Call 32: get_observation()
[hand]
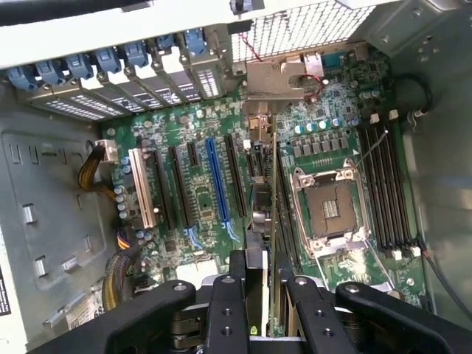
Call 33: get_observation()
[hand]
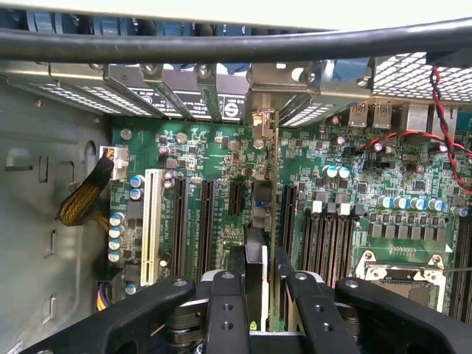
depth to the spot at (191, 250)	22.3 cm
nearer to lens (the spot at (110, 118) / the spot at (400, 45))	the spot at (400, 45)
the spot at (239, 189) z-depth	21.9 cm
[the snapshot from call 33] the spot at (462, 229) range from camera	22.6 cm
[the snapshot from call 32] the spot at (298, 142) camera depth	31.6 cm
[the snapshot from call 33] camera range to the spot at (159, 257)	22.1 cm
